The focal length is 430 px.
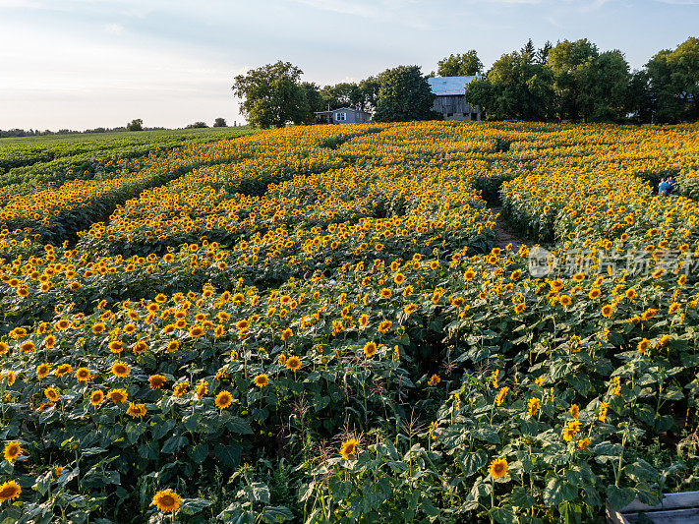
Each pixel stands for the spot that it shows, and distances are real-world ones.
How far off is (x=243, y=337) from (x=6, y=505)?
6.29ft

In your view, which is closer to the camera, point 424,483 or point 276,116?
point 424,483

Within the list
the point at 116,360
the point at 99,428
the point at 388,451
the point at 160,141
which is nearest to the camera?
the point at 388,451

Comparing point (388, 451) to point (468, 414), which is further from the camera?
point (468, 414)

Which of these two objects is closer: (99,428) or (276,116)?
(99,428)

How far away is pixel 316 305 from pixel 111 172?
1871 cm

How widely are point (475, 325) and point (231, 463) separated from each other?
8.23 ft

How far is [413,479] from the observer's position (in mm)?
2487

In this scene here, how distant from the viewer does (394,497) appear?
8.44 feet

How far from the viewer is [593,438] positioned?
8.57 feet

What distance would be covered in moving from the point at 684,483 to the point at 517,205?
8.33m

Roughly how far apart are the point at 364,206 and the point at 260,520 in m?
7.70

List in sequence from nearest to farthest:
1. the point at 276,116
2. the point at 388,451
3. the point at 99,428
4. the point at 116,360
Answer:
the point at 388,451 < the point at 99,428 < the point at 116,360 < the point at 276,116

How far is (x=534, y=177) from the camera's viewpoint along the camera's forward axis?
467 inches

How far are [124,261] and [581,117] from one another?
1979 inches

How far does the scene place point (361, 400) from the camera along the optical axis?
374 centimetres

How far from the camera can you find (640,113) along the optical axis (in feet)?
154

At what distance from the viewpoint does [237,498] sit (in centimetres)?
271

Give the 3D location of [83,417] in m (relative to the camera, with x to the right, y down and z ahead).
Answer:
(-1.95, 1.13, 3.14)

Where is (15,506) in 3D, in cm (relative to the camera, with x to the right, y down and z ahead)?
(-191, 140, 246)

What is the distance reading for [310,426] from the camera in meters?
3.58

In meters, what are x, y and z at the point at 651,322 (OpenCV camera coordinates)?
(2.68, 0.54, 3.78)

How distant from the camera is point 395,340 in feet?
13.4
